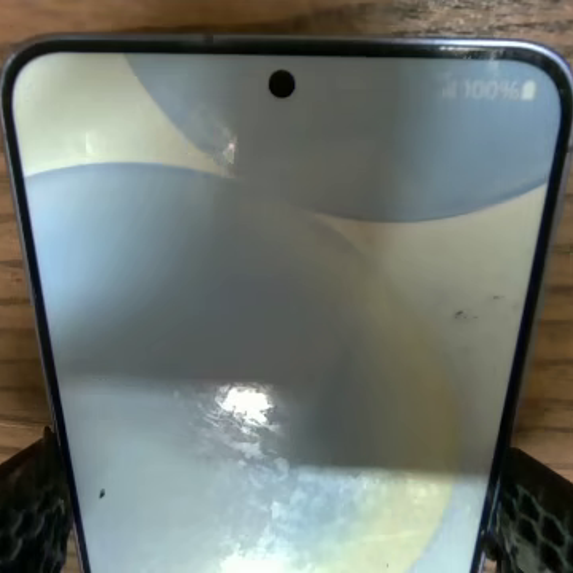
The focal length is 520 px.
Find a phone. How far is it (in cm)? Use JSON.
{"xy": [287, 191], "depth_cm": 7.4}
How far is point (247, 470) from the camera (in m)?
0.090
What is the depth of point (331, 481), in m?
0.090
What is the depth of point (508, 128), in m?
0.071
